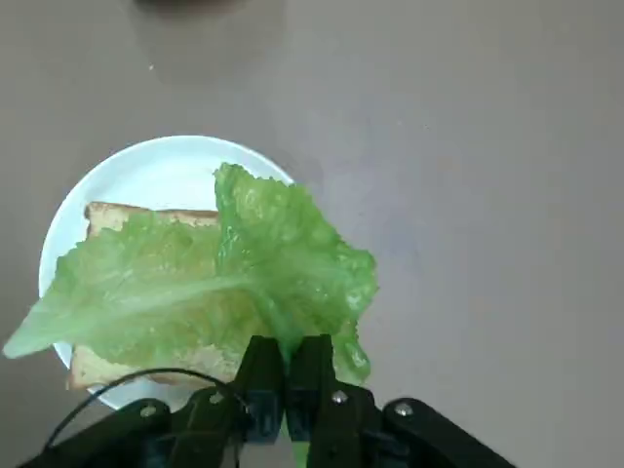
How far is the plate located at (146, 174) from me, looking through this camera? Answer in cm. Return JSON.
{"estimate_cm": 25.1}

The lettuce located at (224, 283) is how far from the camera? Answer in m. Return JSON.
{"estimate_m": 0.147}

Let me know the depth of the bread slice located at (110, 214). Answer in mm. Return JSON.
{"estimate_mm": 236}

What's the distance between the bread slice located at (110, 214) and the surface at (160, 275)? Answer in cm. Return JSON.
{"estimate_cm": 11.4}

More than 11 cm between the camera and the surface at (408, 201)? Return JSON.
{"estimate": true}

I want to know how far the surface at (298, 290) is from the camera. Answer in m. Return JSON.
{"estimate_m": 0.147}

